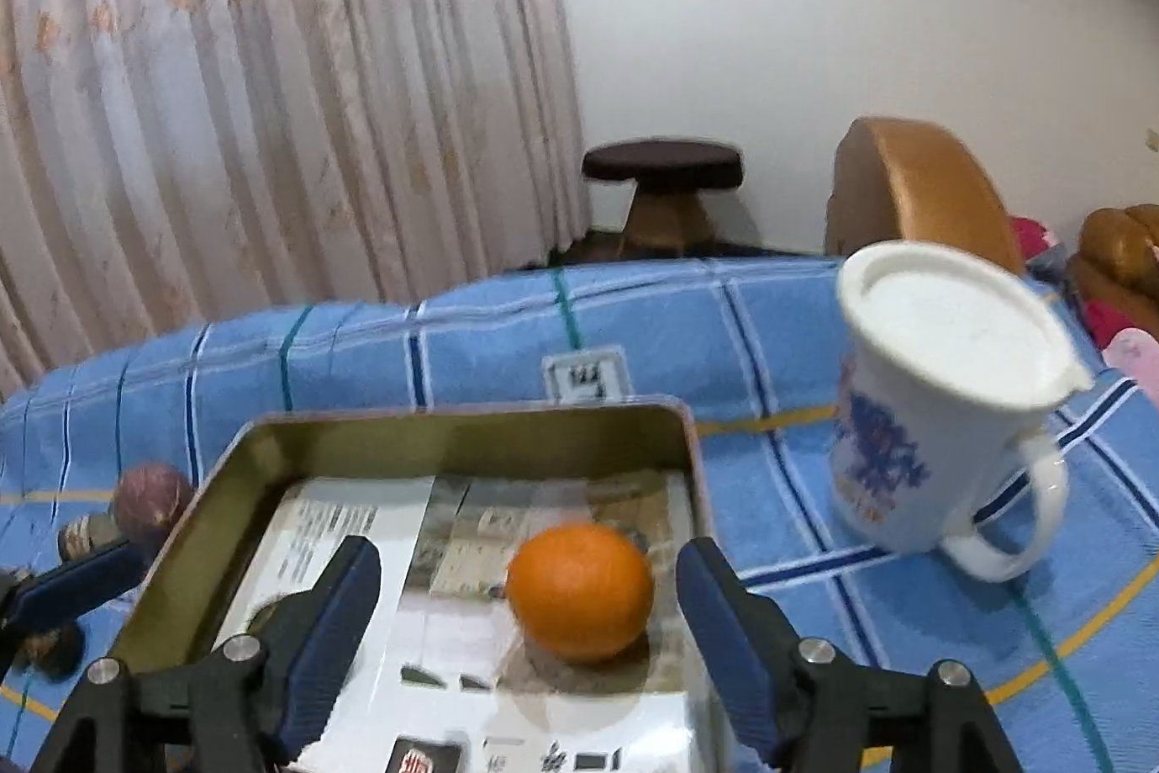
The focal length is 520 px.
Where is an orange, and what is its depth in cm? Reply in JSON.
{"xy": [577, 586], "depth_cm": 14.4}
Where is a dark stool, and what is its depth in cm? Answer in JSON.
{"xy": [666, 218], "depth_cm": 176.5}
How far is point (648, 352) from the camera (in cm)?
23.3
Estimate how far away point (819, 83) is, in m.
1.553
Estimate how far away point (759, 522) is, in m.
0.195
